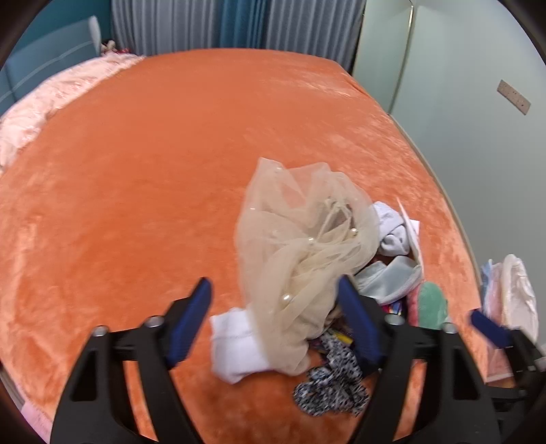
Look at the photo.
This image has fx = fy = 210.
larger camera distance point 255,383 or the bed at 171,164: the bed at 171,164
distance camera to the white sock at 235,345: 13 centimetres
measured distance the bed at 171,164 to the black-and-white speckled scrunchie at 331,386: 34 centimetres
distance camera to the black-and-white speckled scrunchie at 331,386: 12 centimetres
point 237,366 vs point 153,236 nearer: point 237,366
